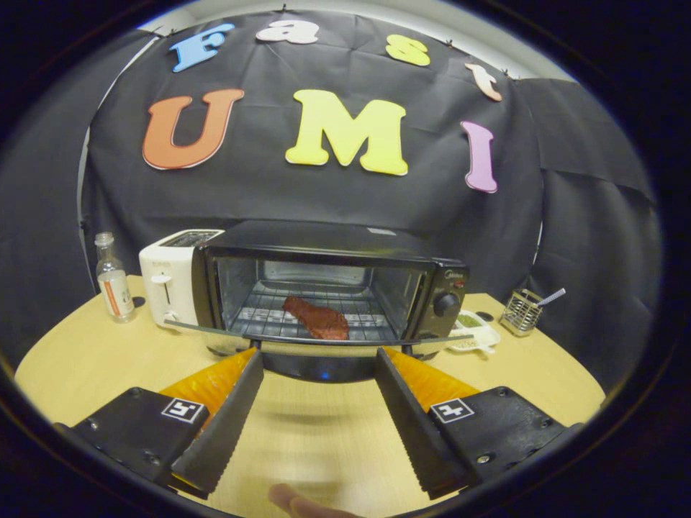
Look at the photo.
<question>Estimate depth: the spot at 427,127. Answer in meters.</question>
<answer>0.602</answer>
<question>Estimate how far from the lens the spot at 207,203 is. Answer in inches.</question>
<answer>20.4</answer>
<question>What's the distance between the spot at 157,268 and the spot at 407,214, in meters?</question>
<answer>0.625</answer>
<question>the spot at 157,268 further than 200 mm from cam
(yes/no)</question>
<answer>Yes</answer>
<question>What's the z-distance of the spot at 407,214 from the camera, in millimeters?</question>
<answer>651</answer>
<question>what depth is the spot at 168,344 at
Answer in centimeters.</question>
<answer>27.3</answer>
